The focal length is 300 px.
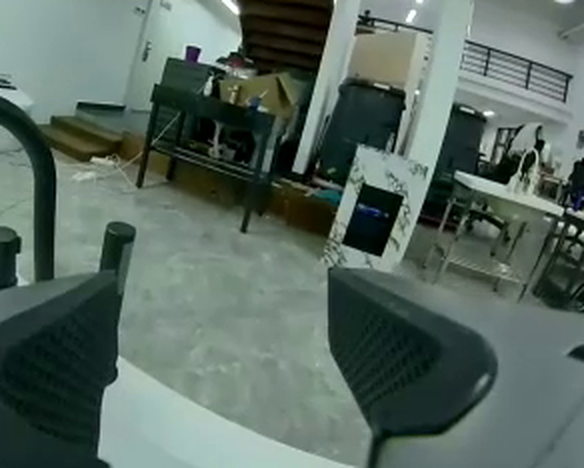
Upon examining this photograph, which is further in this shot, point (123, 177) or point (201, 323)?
point (123, 177)

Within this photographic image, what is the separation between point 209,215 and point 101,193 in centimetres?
82.8

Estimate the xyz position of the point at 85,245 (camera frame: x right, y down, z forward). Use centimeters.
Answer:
(-103.3, 11.8, 135.8)

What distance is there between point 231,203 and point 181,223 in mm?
702

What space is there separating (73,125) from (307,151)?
2.500 metres

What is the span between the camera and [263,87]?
7.242 ft

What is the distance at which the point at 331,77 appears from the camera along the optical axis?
2.469 metres

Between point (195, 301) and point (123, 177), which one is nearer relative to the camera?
point (195, 301)

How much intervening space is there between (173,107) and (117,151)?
111.1 centimetres

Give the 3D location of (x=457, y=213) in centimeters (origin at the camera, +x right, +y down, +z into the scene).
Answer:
(147.9, -11.9, 269.9)

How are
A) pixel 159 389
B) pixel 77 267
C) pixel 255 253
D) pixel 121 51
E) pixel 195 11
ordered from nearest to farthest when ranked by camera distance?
pixel 159 389 < pixel 77 267 < pixel 255 253 < pixel 121 51 < pixel 195 11

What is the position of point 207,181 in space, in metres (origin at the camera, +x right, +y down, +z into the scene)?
(-0.754, -0.454, 2.619)

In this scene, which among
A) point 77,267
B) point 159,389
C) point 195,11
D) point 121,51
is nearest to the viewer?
point 159,389

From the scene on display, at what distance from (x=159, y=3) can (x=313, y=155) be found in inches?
131.68

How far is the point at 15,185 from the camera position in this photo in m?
1.480

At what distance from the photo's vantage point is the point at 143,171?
216.2 centimetres

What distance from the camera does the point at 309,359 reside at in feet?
4.339

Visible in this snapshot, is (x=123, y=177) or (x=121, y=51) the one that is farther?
(x=121, y=51)

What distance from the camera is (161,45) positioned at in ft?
12.277

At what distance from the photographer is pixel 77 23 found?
2197 millimetres

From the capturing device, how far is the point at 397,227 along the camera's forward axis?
79.12 inches

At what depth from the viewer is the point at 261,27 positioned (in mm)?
3379

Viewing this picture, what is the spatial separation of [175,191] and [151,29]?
9.540 ft
